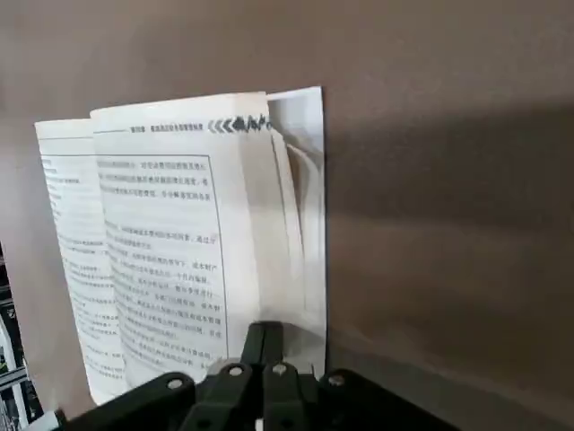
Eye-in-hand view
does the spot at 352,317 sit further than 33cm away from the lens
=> Nope.
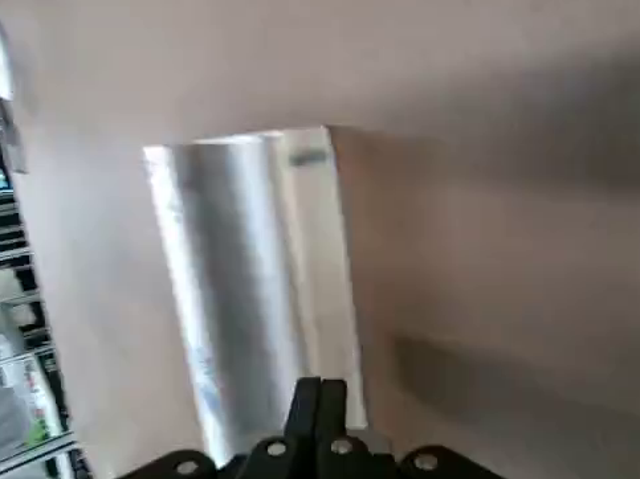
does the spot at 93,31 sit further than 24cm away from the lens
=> Yep.
